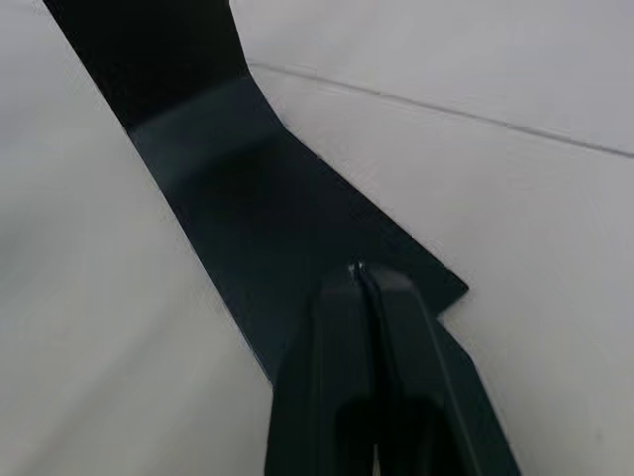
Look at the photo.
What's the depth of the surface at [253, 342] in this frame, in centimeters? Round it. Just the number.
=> 10
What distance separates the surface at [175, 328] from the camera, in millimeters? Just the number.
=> 104
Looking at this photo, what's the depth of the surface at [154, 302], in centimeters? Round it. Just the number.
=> 11
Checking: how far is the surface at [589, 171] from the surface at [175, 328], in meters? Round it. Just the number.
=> 0.13
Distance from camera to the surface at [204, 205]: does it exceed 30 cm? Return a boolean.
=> false
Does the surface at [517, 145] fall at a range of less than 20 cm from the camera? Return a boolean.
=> true
